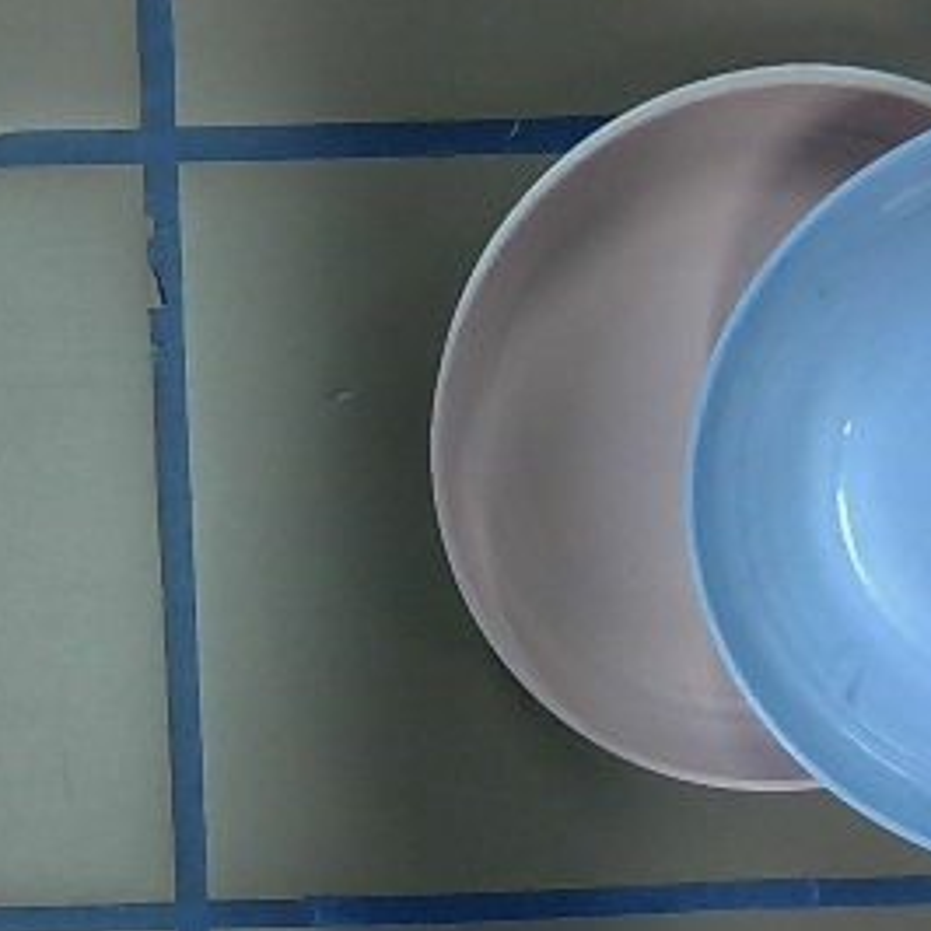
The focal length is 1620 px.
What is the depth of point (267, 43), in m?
0.461
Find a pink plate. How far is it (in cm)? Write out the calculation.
Location: (607, 285)
Endpoints: (588, 732), (743, 71)
Span in the image = √((743 − 588)² + (732 − 71)²) = 679 px
Physical span ≈ 19.4 cm
Depth = focal length × physical span ÷ span in the image = 1620 × 19.4 ÷ 679 = 46.3 cm
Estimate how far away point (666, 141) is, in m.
0.448
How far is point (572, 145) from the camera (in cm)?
47.0
